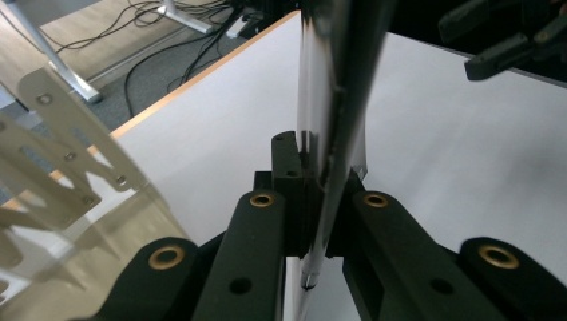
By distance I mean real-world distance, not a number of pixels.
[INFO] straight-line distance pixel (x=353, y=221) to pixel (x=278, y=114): 34.3 centimeters
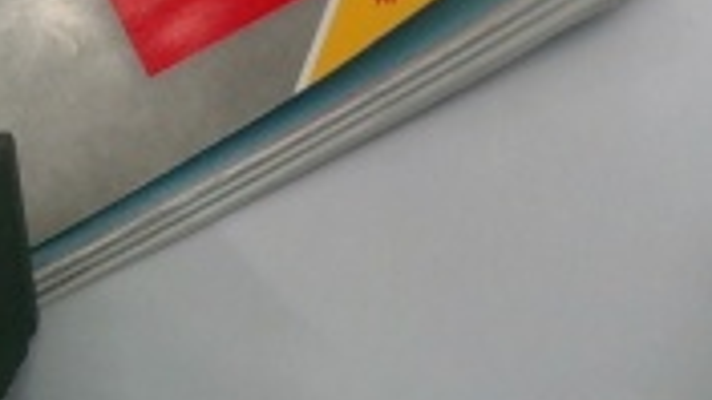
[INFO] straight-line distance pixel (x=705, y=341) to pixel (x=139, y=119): 7.1 centimeters
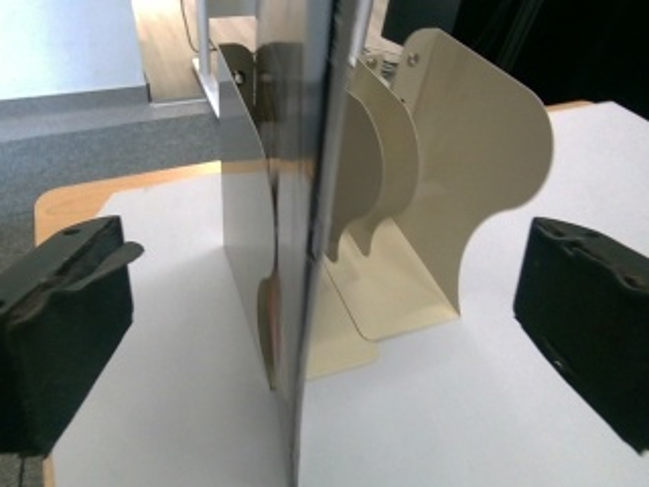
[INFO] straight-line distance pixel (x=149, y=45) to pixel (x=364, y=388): 230.1 centimeters
